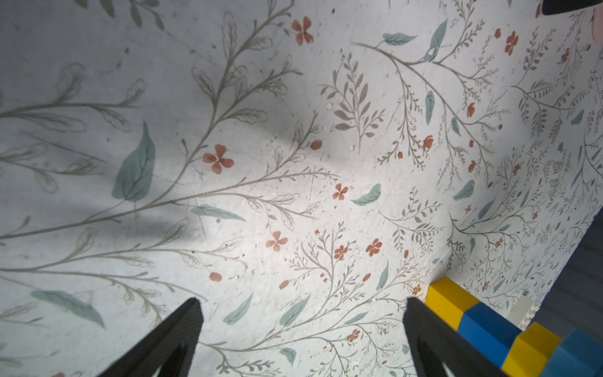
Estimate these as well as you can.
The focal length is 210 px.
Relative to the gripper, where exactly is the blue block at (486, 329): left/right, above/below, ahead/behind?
6.9 inches right, then 4.4 inches down, then 2.3 inches forward
